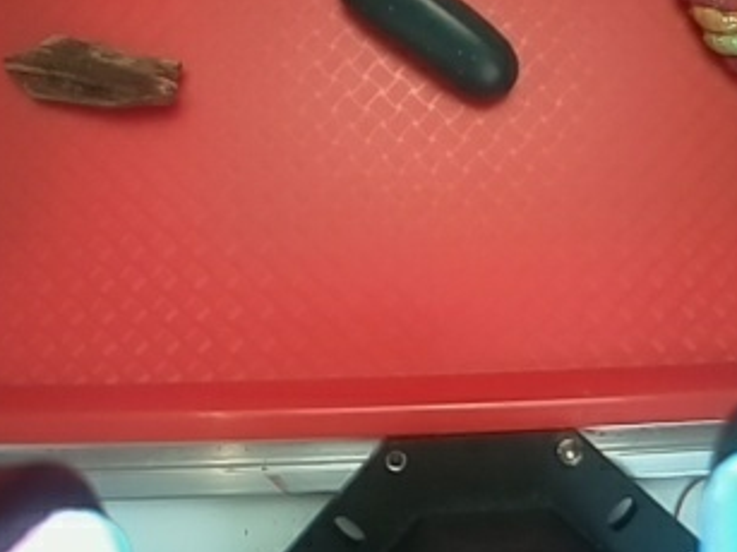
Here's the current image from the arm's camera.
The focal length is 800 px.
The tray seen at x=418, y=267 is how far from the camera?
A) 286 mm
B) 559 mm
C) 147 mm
A) 286 mm
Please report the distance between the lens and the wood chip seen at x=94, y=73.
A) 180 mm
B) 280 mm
B) 280 mm
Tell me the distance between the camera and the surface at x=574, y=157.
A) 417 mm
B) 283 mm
B) 283 mm
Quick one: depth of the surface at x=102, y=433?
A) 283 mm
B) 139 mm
A) 283 mm
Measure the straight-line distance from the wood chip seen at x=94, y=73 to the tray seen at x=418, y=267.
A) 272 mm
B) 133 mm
B) 133 mm
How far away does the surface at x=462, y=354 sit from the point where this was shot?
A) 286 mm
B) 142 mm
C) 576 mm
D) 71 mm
A) 286 mm
